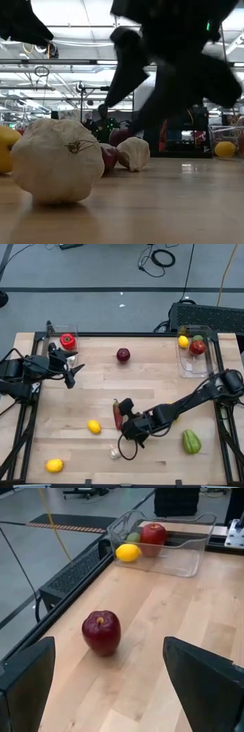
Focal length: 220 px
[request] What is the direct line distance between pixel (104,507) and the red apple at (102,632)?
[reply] 3.722 m
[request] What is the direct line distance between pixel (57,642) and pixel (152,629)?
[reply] 0.200 m
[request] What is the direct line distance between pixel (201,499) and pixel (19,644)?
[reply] 3.713 m
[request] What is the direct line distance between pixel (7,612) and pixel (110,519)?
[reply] 2.153 m
